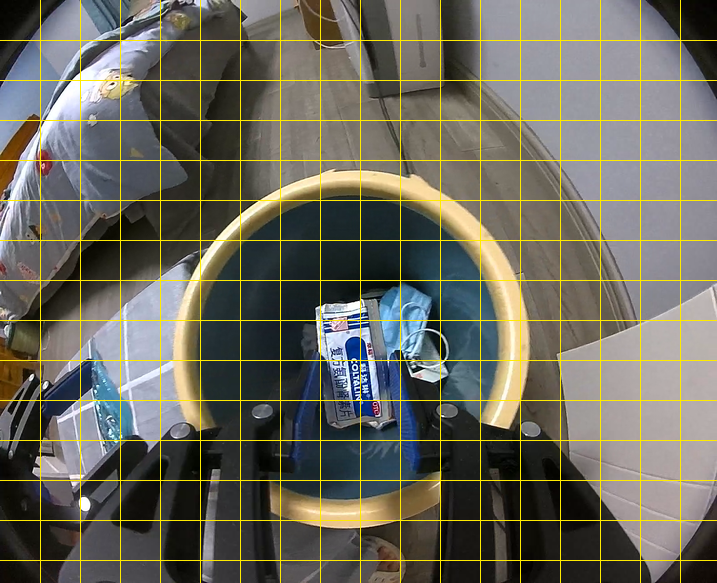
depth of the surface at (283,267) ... 266 millimeters
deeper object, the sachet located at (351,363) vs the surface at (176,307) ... The surface at (176,307)
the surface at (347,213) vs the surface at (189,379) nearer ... The surface at (189,379)
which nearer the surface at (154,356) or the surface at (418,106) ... The surface at (154,356)
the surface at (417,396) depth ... 86 millimeters
